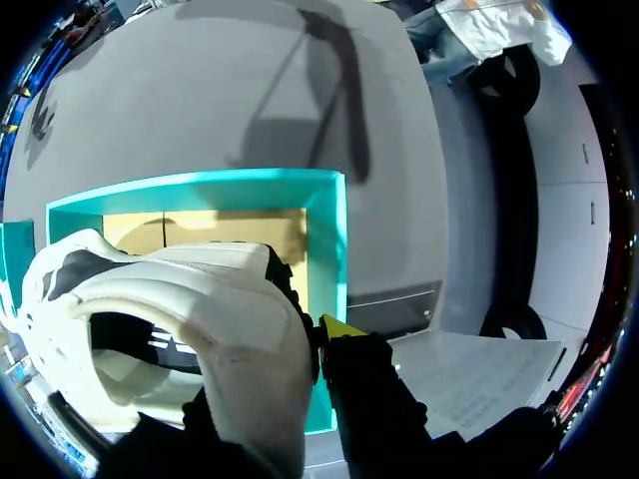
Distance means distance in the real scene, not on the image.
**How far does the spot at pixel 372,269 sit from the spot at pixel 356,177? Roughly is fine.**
around 6 in

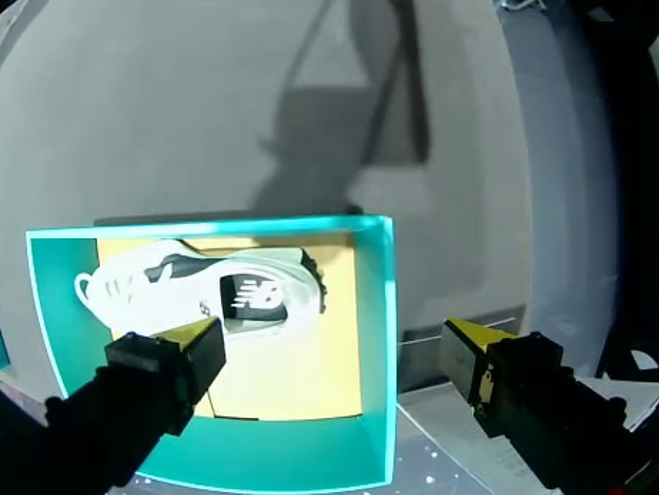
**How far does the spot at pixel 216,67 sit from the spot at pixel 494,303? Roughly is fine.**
around 20 in

